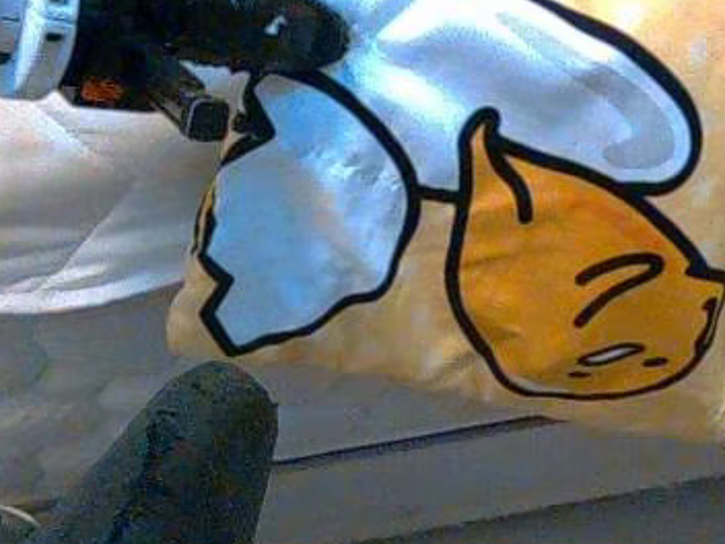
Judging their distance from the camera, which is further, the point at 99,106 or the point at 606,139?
the point at 606,139

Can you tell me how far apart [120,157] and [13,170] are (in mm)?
44

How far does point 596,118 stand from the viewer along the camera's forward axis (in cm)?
31.5

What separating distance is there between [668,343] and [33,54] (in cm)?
28.4

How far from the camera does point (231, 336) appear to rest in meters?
0.356

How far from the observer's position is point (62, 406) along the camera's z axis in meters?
0.466

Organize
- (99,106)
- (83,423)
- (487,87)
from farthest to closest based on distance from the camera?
(83,423) > (487,87) > (99,106)

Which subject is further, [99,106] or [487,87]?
[487,87]

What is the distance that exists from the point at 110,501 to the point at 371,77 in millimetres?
263

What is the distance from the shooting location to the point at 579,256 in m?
0.346

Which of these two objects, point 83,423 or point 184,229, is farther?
point 83,423

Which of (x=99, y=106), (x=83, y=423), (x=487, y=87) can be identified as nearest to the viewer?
(x=99, y=106)

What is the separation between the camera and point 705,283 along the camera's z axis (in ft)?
1.151

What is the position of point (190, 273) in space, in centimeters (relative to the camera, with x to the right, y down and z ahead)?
(-6.9, 0.1, 34.6)

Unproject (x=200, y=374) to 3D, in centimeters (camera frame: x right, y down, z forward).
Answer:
(-1.8, 1.2, 9.7)

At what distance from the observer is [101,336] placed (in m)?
0.409

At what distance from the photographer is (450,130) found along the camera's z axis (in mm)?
322

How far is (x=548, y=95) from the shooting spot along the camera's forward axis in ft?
1.028

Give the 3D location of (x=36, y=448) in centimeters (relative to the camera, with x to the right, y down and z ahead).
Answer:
(-19.2, 10.5, 50.4)

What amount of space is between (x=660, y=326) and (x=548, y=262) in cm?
6.5

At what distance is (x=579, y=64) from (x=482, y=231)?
7.7cm

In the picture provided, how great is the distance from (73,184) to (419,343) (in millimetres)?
160

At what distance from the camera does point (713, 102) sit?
309 millimetres
